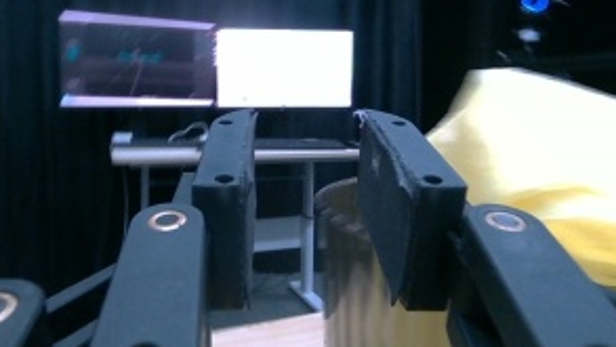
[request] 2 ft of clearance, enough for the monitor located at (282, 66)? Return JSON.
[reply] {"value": true}
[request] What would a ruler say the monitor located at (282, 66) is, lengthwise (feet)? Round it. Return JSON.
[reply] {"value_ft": 2}
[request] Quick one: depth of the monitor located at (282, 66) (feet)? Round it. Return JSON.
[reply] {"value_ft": 6}
